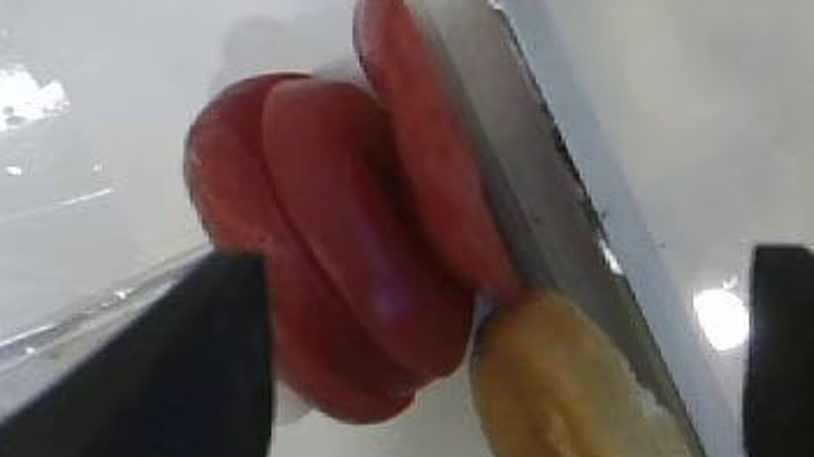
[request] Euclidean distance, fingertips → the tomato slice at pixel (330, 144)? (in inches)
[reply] 4.8 in, roughly.
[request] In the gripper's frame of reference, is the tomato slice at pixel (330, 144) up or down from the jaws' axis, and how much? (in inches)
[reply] Shift 1.2 in down.
